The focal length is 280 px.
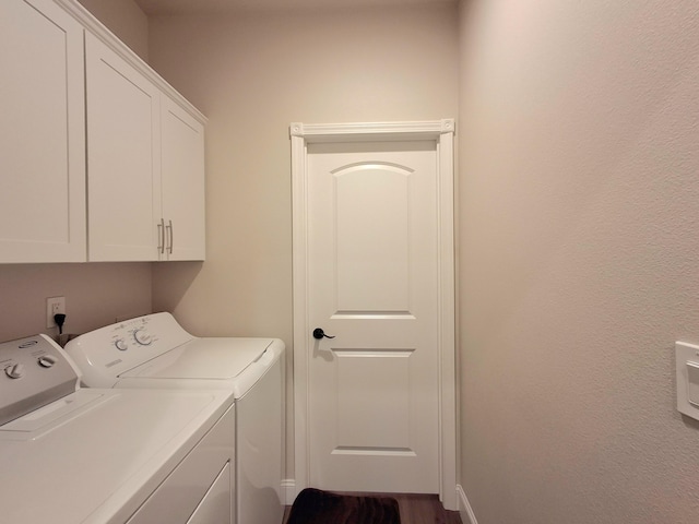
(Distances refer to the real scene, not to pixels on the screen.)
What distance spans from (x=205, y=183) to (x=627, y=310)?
6.37 feet

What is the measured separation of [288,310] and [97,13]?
1781mm

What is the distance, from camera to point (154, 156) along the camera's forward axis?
4.19 ft

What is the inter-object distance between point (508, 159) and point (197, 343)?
69.9 inches

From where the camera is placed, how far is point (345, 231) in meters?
1.72

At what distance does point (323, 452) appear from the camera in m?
1.72

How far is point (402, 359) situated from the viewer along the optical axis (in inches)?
67.6

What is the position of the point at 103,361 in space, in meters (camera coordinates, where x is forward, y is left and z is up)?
(1.11, 0.98, -0.40)

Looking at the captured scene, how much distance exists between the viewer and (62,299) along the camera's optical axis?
119cm

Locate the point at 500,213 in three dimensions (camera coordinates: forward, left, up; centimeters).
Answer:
(115, -62, 20)

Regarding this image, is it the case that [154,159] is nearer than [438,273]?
Yes

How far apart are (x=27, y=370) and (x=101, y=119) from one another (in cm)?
87

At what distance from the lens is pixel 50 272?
1153 millimetres

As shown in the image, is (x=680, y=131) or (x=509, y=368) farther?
(x=509, y=368)

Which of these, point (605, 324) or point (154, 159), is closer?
point (605, 324)

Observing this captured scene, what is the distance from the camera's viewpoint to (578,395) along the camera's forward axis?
0.72 meters

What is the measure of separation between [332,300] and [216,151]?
1.16 metres

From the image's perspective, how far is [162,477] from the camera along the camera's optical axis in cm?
64

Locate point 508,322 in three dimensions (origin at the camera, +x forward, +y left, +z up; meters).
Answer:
(1.09, -0.62, -0.24)

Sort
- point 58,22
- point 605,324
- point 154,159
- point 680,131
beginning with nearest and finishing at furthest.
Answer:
1. point 680,131
2. point 605,324
3. point 58,22
4. point 154,159

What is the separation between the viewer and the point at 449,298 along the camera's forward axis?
5.40 ft

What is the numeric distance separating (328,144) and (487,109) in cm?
90

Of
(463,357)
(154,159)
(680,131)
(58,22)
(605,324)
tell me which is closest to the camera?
(680,131)
